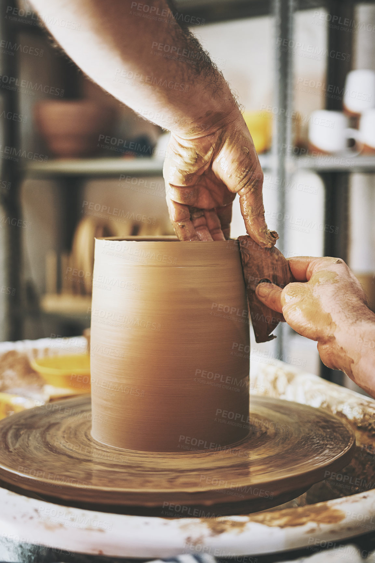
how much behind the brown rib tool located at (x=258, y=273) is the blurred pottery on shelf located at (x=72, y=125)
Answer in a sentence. The depth offset of the blurred pottery on shelf located at (x=72, y=125) relative to the brown rib tool located at (x=258, y=273) is 873 mm.
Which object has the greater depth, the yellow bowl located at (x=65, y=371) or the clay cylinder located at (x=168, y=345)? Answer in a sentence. Of the pair the yellow bowl located at (x=65, y=371) and the clay cylinder located at (x=168, y=345), the one farther out is the yellow bowl.
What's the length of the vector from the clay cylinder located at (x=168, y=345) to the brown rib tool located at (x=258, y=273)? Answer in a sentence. As the crow flies, the clay cylinder located at (x=168, y=345) to the brown rib tool located at (x=258, y=273) is 124 mm.
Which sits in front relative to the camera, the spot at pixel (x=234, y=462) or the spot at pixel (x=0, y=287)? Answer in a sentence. Weighing the spot at pixel (x=234, y=462) against the spot at pixel (x=0, y=287) for camera distance, the nearer is the spot at pixel (x=234, y=462).
